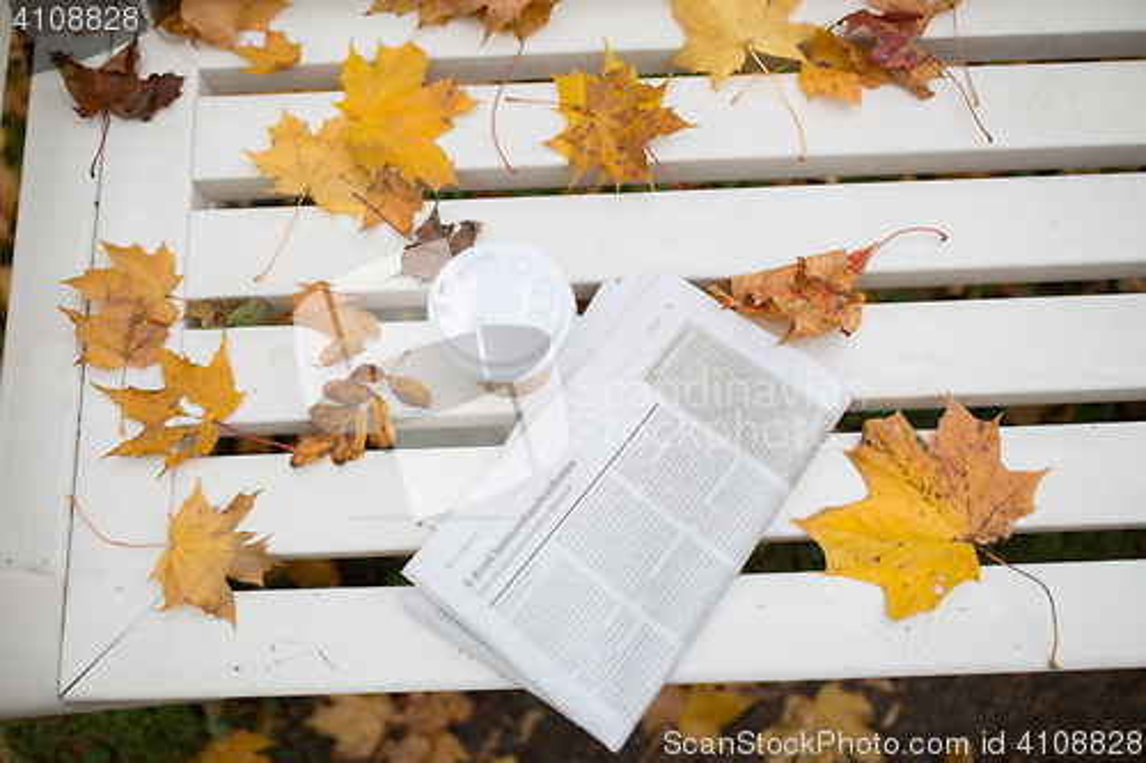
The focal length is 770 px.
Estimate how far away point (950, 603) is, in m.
0.480
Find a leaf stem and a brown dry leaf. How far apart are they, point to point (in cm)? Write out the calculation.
Leaf stem: at (496, 108), depth ~ 54.1 cm
Brown dry leaf: at (924, 509), depth ~ 49.1 cm
Difference across the image ~ 38.9 cm
Depth difference = 54.1 - 49.1 = 5.0 cm
Straight-line distance = sqrt(difference across the image**2 + depth difference**2) = sqrt(38.9**2 + 5.0**2) = 39.2 cm
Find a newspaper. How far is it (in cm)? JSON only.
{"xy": [624, 502], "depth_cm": 48.6}
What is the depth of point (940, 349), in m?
0.512
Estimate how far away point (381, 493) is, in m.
0.491
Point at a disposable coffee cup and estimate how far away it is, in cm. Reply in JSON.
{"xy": [503, 315], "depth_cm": 45.1}
